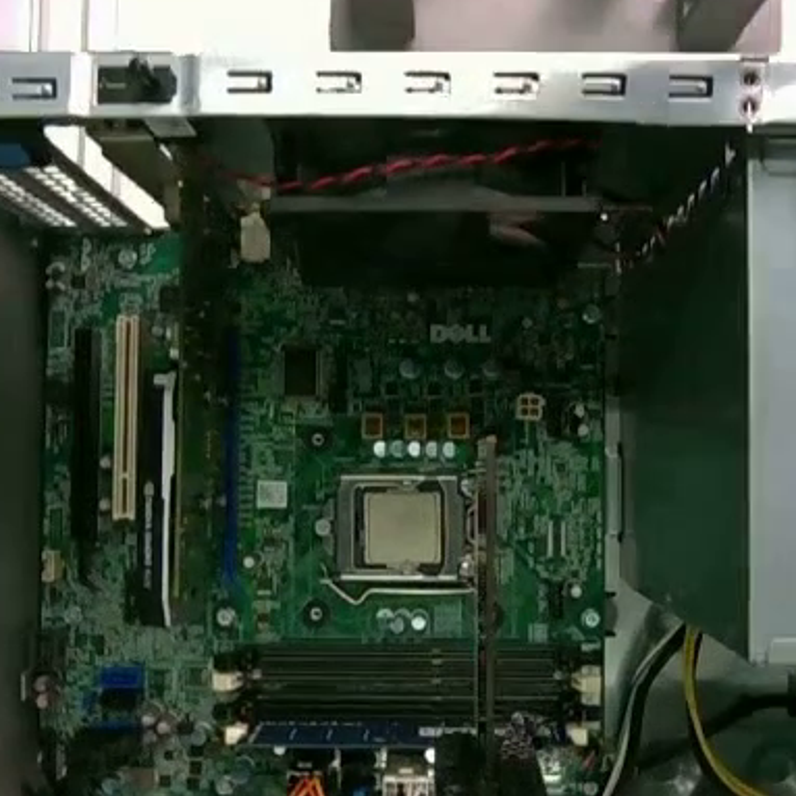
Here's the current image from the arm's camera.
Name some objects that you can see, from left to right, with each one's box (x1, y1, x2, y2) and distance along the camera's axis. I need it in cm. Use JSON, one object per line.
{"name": "red cable", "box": [216, 137, 590, 193], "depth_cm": 21.1}
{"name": "black computer fan", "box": [270, 123, 596, 287], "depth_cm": 21.7}

